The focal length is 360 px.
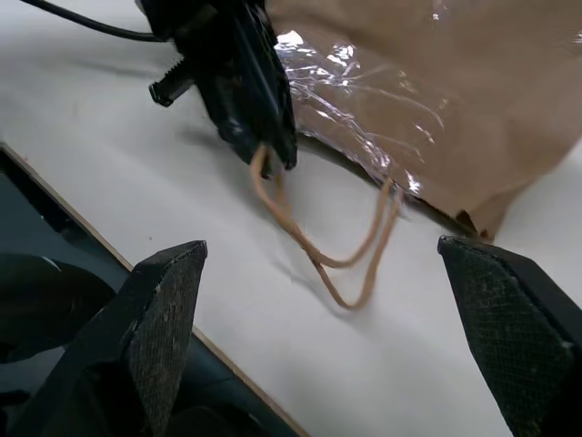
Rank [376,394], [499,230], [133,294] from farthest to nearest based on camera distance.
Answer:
[499,230], [376,394], [133,294]

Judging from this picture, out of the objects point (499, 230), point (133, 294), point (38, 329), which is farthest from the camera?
point (38, 329)

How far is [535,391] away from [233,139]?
141mm

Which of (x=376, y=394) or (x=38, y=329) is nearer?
(x=376, y=394)

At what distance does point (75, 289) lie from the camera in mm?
330

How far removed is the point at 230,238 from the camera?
0.619 feet

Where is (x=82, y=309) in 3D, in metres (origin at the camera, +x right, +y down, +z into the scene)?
(-0.185, 0.083, 0.325)

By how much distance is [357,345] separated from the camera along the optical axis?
6.26 inches

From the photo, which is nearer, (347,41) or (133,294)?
(133,294)

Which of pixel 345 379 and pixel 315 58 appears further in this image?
pixel 315 58

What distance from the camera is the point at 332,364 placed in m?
0.155

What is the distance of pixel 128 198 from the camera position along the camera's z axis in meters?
0.204

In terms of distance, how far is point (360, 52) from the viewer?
0.242 meters

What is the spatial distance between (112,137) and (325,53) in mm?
151

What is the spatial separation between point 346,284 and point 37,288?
30.1 centimetres

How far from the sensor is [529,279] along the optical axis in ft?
0.231

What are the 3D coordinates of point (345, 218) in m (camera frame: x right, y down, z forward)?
(0.033, 0.000, 0.197)

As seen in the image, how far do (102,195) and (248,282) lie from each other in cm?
10.2

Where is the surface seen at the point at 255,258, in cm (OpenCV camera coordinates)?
(-1.5, 2.0, 18.2)

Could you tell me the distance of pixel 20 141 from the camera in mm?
224

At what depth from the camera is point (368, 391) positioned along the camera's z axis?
147 millimetres

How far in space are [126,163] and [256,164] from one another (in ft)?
0.334

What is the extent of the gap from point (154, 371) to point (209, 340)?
0.096 meters
